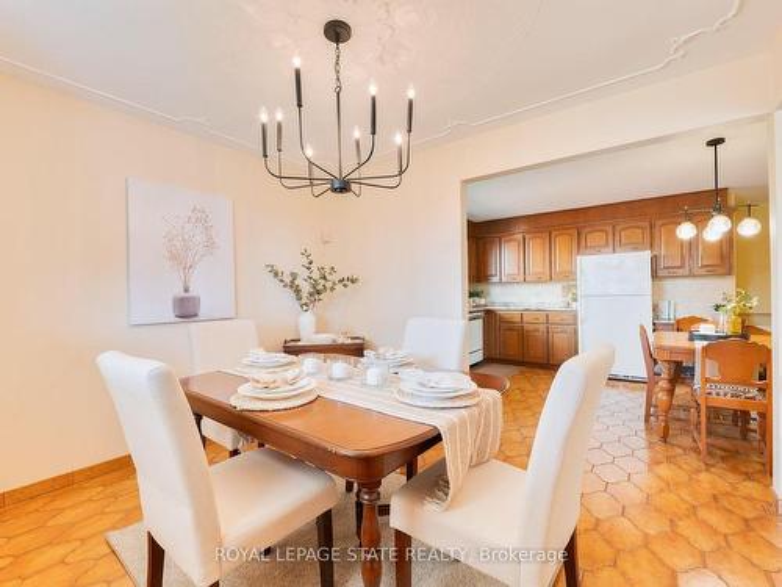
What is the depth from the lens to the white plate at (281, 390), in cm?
142.7
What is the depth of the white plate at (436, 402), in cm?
131.5
